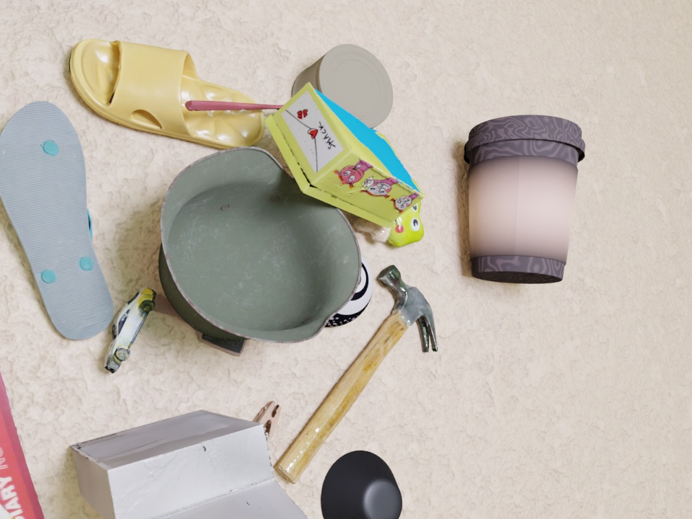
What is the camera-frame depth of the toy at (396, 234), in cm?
96.1
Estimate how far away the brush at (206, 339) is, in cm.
81.8
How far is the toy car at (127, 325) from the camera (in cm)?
75.8
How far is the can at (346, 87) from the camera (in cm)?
94.4
